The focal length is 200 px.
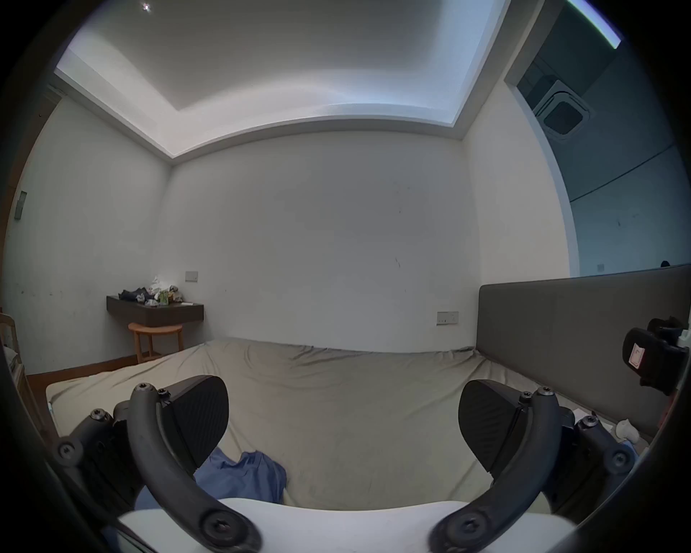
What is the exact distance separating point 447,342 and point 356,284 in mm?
808

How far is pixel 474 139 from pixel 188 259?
109.19 inches

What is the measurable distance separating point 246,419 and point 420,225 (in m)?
1.526

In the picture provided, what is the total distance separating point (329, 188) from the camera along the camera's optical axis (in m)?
1.506

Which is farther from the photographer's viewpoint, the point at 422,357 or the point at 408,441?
the point at 422,357

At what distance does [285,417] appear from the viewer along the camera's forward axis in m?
0.564

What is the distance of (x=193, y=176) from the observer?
5.392ft

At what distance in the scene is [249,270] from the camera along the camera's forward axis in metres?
1.504

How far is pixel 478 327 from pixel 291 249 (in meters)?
1.512

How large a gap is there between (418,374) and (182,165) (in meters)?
3.061

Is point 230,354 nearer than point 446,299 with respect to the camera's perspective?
Yes

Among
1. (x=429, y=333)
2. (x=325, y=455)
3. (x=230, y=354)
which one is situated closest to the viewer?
(x=325, y=455)

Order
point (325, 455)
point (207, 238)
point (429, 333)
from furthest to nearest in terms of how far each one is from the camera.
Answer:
point (207, 238)
point (429, 333)
point (325, 455)

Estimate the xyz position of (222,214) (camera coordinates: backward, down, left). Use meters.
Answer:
(-1.565, -0.562, 1.106)

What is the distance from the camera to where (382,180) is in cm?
148.2

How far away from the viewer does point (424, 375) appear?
3.100ft

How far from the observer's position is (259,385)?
0.767 metres

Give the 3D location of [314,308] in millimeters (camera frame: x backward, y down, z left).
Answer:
(-1446, 221, 224)

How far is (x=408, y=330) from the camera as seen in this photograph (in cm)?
138.5

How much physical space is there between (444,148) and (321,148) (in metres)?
1.099

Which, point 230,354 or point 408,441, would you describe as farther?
point 230,354

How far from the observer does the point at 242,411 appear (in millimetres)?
546

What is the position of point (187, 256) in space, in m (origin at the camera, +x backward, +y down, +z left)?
(-1.565, -0.197, 1.507)
